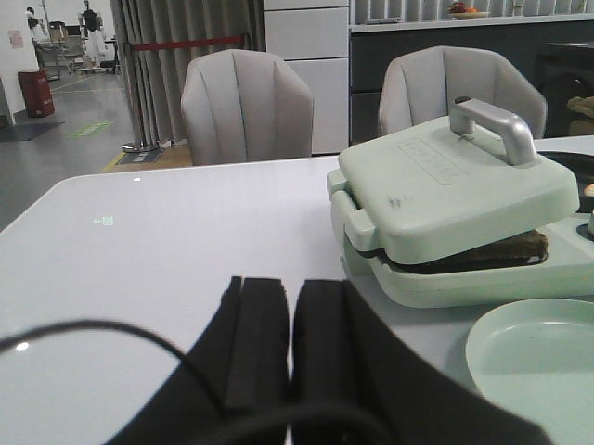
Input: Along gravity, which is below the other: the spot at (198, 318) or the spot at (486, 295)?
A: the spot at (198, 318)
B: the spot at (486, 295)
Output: A
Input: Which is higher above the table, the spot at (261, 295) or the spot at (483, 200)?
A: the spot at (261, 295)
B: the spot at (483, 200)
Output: A
